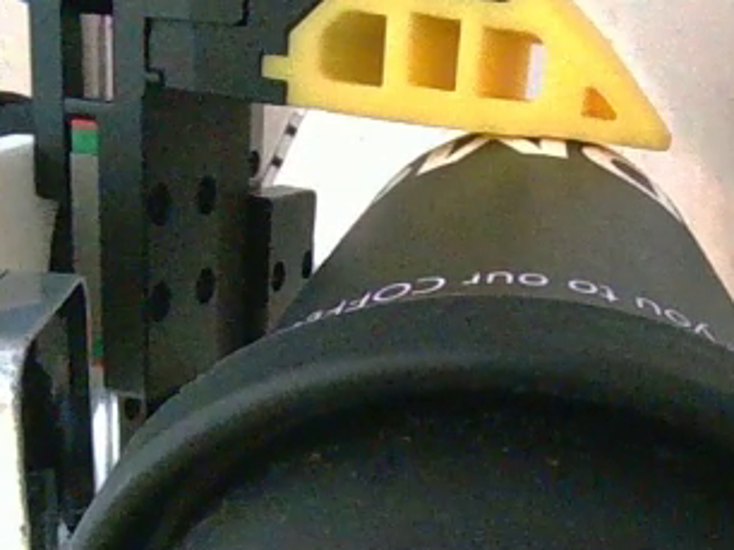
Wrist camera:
the surface at (x=265, y=510) depth estimate	7.2 cm
direct distance the surface at (x=265, y=510)–the surface at (x=456, y=356)	1.9 cm
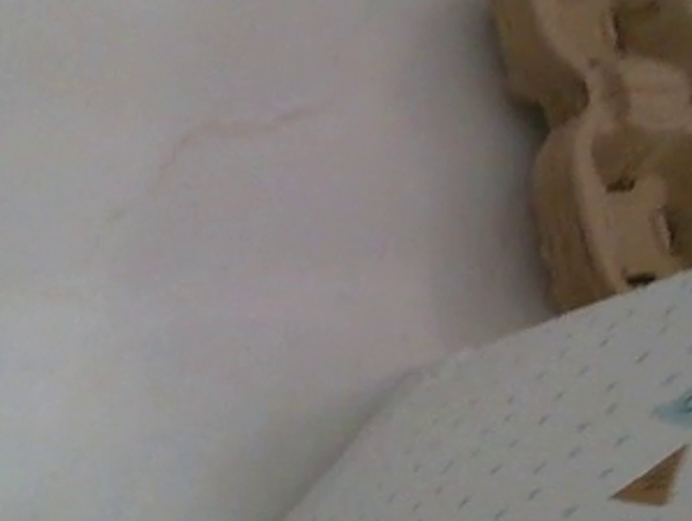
the surface at (x=401, y=461) depth estimate	30.2 cm
direct distance the surface at (x=86, y=153)–the surface at (x=401, y=461)	18.6 cm
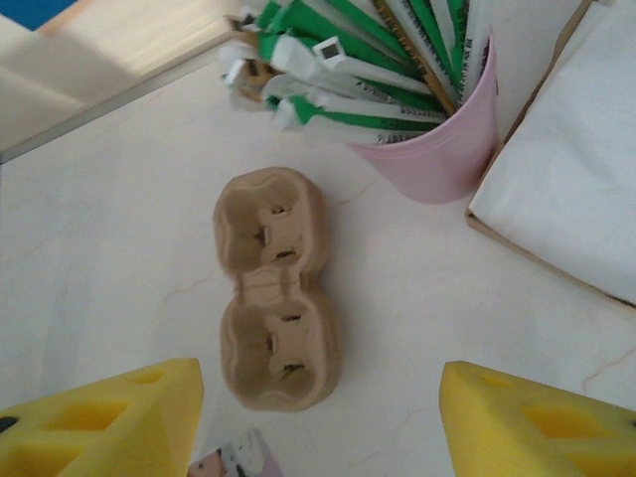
the surface at (x=230, y=325) depth estimate	36.2 cm
direct distance the surface at (x=33, y=207)–the surface at (x=297, y=120)	67.5 cm
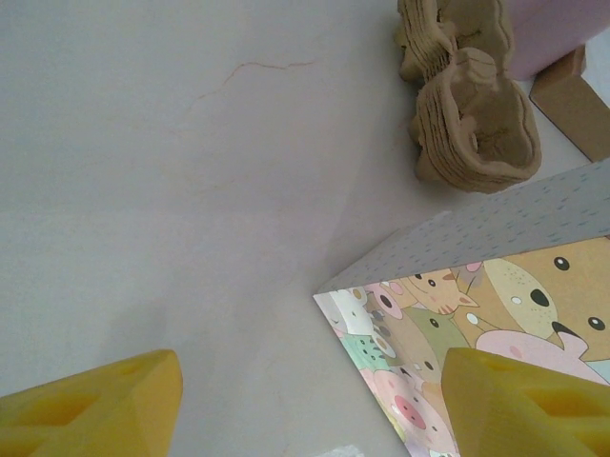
the surface at (x=579, y=380) depth estimate	7.1 cm
direct distance the surface at (x=129, y=429)–the surface at (x=287, y=330)	21.3 cm
